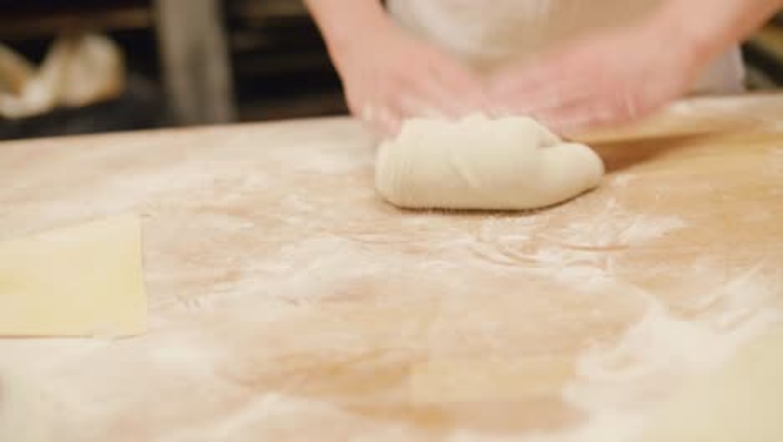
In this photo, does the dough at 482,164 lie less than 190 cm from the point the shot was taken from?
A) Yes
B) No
A
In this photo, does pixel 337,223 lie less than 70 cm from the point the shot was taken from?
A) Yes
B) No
B
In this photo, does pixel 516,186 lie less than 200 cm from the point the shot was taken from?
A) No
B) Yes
B
